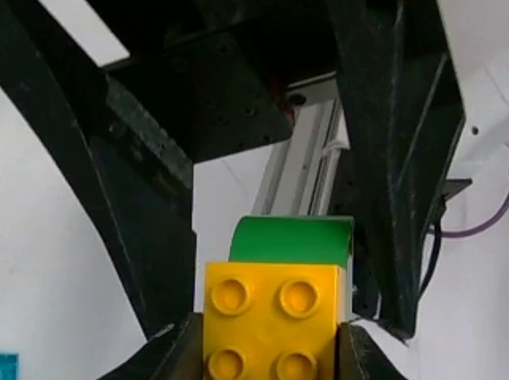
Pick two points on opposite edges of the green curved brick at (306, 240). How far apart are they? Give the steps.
True size ≈ 3.1 cm
Edge pixels: (233, 235), (349, 243)
Apparent size = √((349 - 233)² + (243 - 235)²) = 116 px
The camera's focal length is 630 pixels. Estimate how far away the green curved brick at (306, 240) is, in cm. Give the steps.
Depth = focal length × true size / apparent size = 630 × 3.1 / 116 = 16.8 cm
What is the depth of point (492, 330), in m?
0.696
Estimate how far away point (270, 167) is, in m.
0.637
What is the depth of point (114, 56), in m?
0.599
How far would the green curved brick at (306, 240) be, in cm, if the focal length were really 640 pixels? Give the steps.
Depth = focal length × true size / apparent size = 640 × 3.1 / 116 = 17.1 cm
